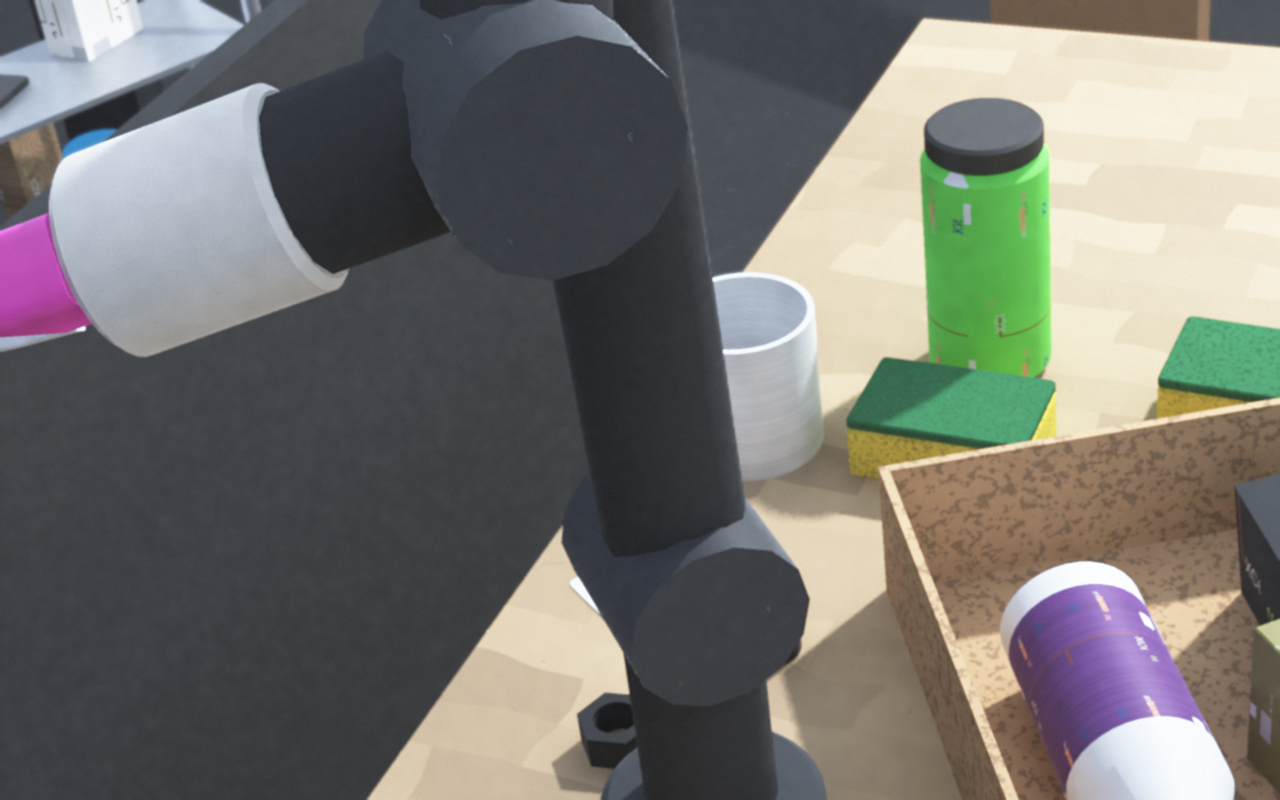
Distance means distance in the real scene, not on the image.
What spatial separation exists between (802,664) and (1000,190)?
10.74 inches

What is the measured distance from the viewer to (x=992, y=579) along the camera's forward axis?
1.110 metres

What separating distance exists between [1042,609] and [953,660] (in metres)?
0.062

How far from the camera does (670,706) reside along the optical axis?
90.2 centimetres

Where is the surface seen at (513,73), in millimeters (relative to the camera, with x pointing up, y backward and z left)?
(88, -611, 34)

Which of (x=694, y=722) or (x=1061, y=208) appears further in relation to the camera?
(x=1061, y=208)

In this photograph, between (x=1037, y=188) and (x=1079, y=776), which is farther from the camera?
(x=1037, y=188)

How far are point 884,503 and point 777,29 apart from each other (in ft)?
8.417

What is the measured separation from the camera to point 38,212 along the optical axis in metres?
1.100

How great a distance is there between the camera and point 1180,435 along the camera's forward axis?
108.4 cm

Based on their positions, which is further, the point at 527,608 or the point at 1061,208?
the point at 1061,208

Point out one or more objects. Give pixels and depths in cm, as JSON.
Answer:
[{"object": "jar", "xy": [987, 236], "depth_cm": 118.5}]

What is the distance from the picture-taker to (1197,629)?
106.4 centimetres

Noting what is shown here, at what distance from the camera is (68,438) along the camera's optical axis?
1.132 meters

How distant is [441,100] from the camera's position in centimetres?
62.1

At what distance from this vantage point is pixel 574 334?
0.812 metres

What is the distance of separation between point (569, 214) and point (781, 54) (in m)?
2.896

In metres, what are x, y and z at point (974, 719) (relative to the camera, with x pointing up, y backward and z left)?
(-0.131, -0.930, -0.137)
